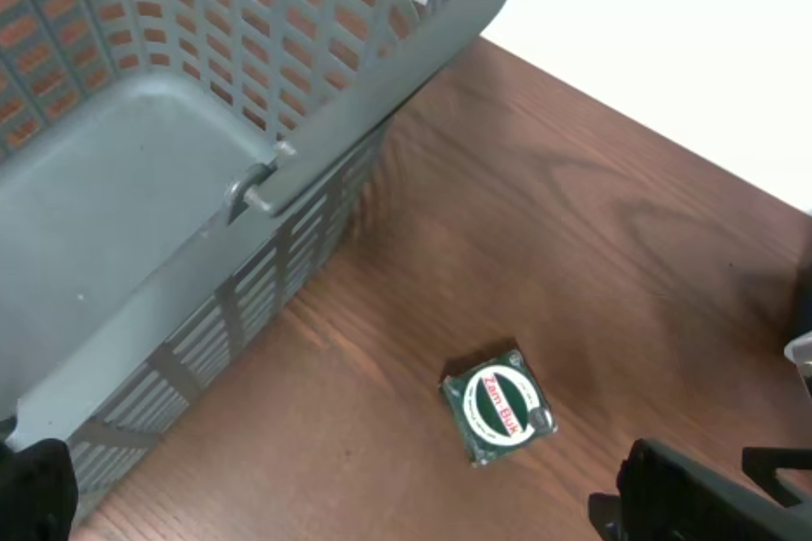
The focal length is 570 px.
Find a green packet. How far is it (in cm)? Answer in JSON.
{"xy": [496, 397], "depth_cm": 40.2}
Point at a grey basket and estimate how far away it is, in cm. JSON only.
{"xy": [86, 133], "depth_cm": 47.0}
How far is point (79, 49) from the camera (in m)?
0.43
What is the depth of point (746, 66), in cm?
44.7
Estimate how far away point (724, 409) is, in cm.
43.7
